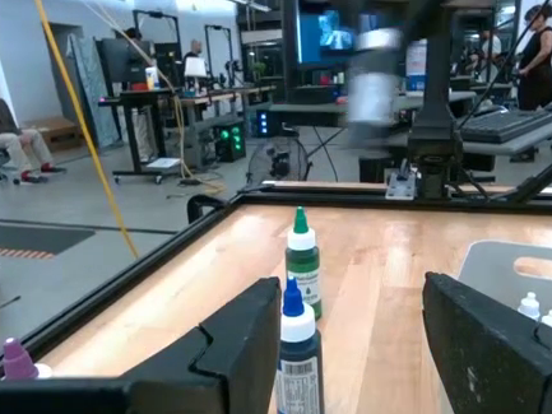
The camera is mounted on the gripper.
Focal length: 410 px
[request] Check whether the distance from the camera to the blue bottle exceeds 20cm. Yes or no?
[reply] Yes
[request] Find the green bottle. Give the pixel, then the depth in cm.
[reply] (301, 260), 40.8cm
